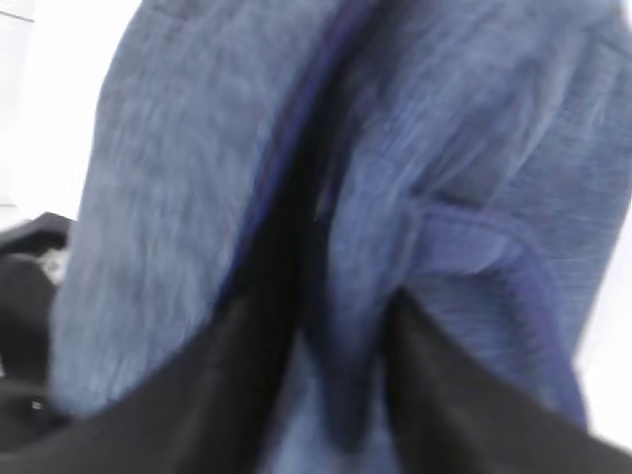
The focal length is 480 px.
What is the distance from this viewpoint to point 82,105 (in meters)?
0.536

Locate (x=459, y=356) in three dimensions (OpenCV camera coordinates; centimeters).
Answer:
(2.5, 2.4, 8.5)

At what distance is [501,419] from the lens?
67 millimetres

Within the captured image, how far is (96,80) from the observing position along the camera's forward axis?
0.515 m

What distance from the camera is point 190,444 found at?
0.219 feet

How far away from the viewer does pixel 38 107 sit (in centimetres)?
60.4

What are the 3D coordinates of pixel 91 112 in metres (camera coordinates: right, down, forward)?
(-0.243, -0.115, 0.523)

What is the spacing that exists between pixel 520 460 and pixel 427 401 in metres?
0.023

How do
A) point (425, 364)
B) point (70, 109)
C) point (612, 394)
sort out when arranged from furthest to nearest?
point (70, 109)
point (612, 394)
point (425, 364)

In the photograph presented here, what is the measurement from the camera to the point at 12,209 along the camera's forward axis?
0.655 metres

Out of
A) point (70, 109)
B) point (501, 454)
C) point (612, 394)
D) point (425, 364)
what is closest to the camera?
point (501, 454)

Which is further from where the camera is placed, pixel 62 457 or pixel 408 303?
pixel 408 303

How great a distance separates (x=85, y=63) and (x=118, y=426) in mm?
552

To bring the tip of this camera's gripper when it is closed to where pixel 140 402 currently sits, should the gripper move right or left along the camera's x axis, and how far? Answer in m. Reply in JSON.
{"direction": "left", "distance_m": 0.025}

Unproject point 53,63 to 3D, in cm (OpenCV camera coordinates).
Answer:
(-31.1, -18.3, 57.5)

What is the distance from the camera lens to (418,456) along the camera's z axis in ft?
0.279

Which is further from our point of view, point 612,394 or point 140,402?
point 612,394

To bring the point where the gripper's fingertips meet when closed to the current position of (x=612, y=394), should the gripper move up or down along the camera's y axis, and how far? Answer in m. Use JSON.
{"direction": "down", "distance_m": 0.057}

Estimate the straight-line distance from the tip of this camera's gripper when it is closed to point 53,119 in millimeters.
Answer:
571

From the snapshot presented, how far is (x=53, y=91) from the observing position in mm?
576

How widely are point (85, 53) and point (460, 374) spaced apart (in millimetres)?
566

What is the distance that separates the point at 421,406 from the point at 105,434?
0.160 feet

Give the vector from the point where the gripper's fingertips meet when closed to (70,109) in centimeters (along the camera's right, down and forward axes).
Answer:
(-27.9, -15.0, 43.1)

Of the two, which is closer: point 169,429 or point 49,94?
point 169,429

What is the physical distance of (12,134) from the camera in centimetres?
65.1

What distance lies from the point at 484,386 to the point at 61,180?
1.954ft
